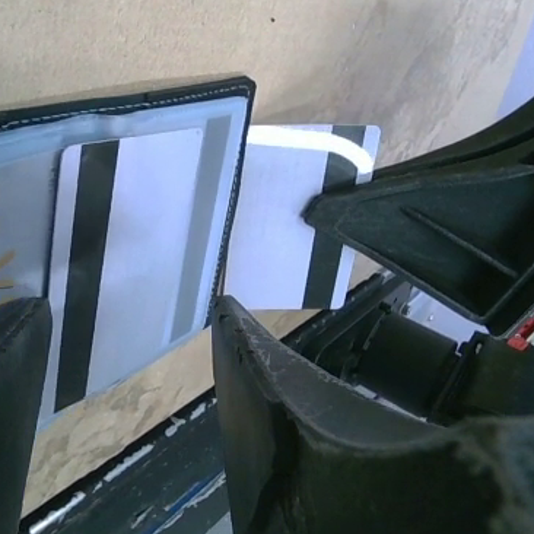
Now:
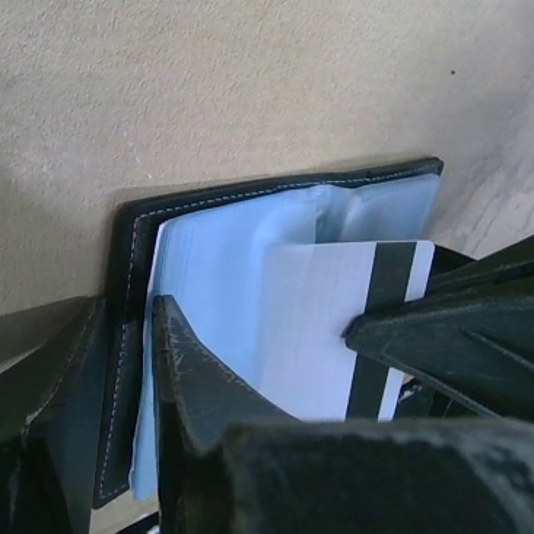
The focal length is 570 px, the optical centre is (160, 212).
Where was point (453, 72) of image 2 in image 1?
[272, 19]
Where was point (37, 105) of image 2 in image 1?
out of view
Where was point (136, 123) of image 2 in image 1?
out of view
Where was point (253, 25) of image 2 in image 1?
out of view
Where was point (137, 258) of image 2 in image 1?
moved
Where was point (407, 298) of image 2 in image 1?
moved
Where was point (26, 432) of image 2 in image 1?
on the gripper
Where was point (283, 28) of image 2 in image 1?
out of view
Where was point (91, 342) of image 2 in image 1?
on the gripper
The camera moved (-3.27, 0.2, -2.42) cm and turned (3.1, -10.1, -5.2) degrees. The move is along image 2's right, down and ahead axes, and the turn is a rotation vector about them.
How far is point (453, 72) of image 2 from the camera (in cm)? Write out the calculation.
Match in image 1: (272, 19)
Lens distortion: small
Corrected for the turn = (272, 19) rotated by (-3.1, 10.1, 5.2) degrees = (395, 59)
Shift in x = 395 − 453 = -58 px
Pixels from centre = 395 − 160 = 235 px
Depth = (focal length × move right − pixels from centre × move ahead) / shift = (570 × (-3.27) − 235 × (-2.42)) / (-58) = (-1863.9 − (-568.7)) / (-58) = -1295.2 / (-58) = 22.3 cm
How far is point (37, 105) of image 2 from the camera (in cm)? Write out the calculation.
Match in image 1: out of view, so can't triangulate
Depth ≈ 11.7 cm
